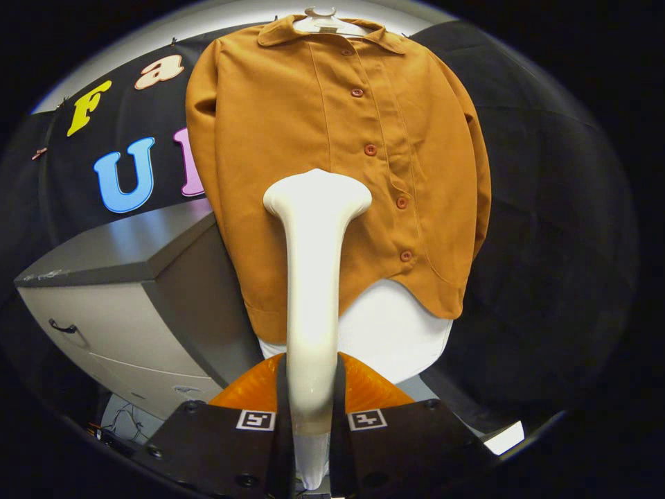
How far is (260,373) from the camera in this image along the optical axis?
0.101 metres

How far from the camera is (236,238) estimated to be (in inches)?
10.35

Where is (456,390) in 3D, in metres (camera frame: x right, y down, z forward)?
(0.561, 0.682, 0.682)

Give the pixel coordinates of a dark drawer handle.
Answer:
[62,327]

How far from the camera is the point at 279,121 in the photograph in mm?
232

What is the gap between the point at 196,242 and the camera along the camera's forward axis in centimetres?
21.0

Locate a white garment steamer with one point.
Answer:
(314, 277)

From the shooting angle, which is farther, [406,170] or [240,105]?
[406,170]

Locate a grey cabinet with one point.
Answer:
(142, 305)

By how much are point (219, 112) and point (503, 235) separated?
0.767 metres

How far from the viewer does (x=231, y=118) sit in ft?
0.708

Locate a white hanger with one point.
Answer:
(323, 19)

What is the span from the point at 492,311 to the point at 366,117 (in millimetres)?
758

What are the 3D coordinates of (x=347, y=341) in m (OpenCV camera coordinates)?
(0.025, 0.159, 0.318)

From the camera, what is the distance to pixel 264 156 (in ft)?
0.790

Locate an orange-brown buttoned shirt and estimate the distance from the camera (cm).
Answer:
(336,159), 25.8 cm

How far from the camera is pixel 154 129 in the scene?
1.706 feet

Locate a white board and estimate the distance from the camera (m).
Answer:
(391, 333), 0.328 m

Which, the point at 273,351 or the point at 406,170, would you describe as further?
the point at 273,351

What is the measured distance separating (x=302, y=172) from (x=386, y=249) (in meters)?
0.153

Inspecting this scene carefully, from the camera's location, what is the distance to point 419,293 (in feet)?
1.024

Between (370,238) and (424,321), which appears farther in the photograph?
(424,321)
